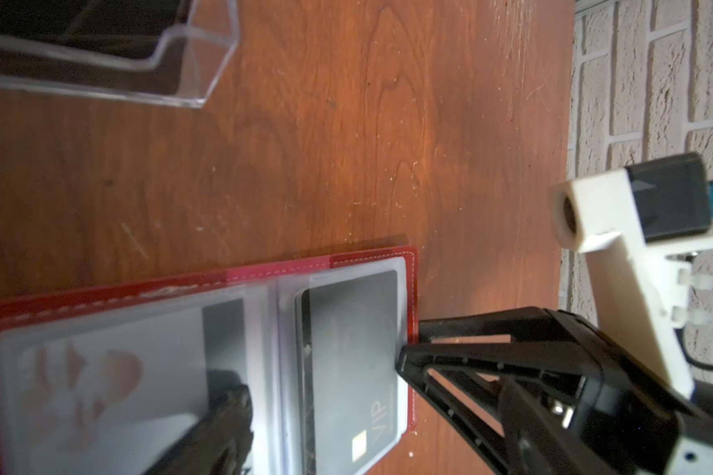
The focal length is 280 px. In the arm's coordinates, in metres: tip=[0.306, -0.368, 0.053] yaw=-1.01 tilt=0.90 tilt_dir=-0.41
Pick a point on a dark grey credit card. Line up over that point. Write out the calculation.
Dark grey credit card: at (353, 344)
Spot straight below the gripper: (323, 370)
Offset right in the image: about 0.016 m
Offset up in the image: about 0.007 m
Image right, in the arm's axes = (cos(yaw), sin(yaw)) = (cos(-1.01), sin(-1.01)) = (0.532, -0.847)
Image up, in the arm's axes = (-sin(yaw), cos(yaw)) = (0.847, 0.532)
Move = offset right * image right + offset up * image up = 0.016 * (0.532, -0.847) + 0.007 * (0.847, 0.532) = (0.014, -0.010) m
New position = tip + move = (0.306, -0.368) + (0.014, -0.010) = (0.320, -0.378) m
Distance to move = sqrt(0.014^2 + (-0.010)^2) = 0.017 m
Already lined up (within 0.02 m)? 0.017 < 0.02, so yes
